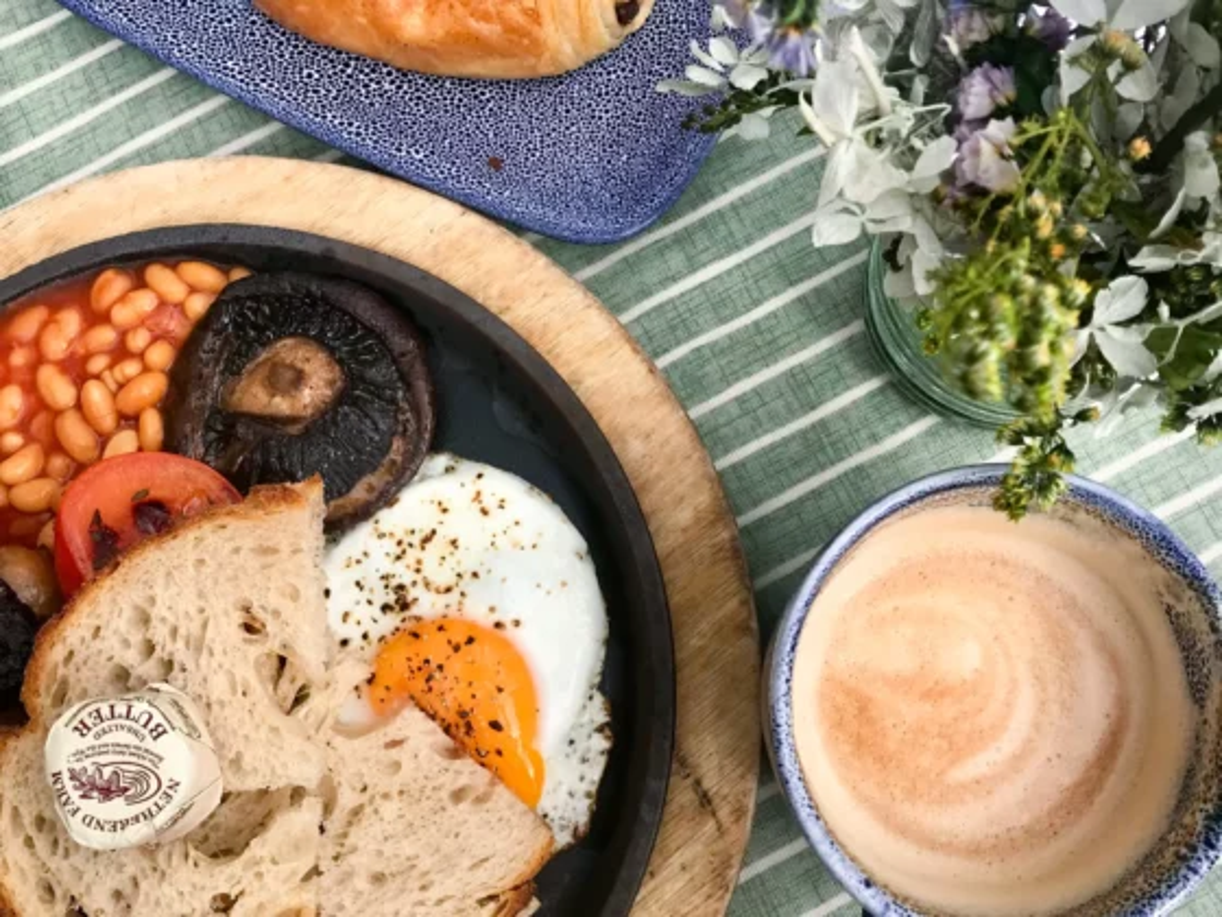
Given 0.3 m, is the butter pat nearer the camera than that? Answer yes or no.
no

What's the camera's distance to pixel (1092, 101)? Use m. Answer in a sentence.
From the lens, pixel (1092, 101) is about 0.358 m away.

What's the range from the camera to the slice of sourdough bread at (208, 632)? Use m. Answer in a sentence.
Along the camera's viewing axis, the slice of sourdough bread at (208, 632) is 0.459 m out.

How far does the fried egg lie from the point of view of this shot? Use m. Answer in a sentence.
The camera is separated from the fried egg by 0.488 m.

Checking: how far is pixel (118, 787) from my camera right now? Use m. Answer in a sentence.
From the lens, pixel (118, 787) is about 0.426 m away.

